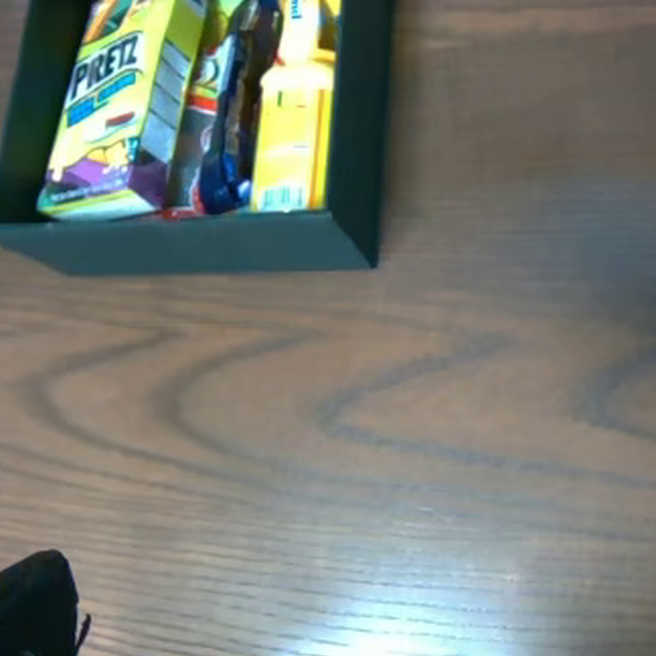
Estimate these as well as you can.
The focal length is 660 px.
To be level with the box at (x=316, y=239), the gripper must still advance 10.3 in.
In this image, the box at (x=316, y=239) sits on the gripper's left.
